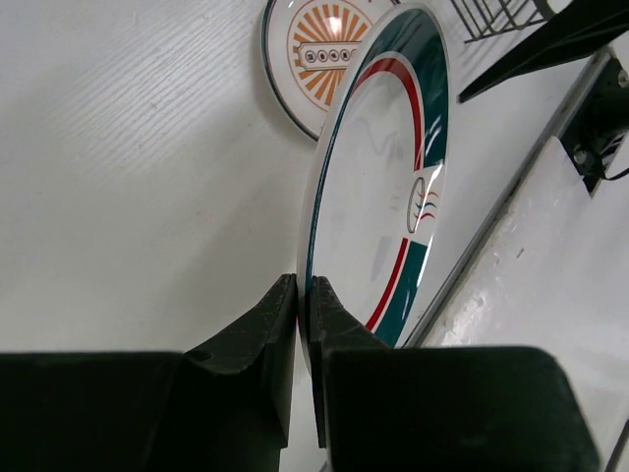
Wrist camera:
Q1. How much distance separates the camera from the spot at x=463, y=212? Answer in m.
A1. Approximately 0.459 meters.

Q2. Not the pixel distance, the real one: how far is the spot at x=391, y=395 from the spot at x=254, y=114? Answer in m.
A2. Approximately 0.337 meters.

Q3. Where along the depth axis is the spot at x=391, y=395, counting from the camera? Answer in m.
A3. Approximately 0.030 meters.

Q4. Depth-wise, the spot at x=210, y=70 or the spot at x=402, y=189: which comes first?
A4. The spot at x=402, y=189.

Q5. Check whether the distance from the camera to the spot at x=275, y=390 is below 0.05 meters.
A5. No.

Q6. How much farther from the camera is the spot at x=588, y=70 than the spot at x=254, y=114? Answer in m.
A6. Approximately 0.236 meters.

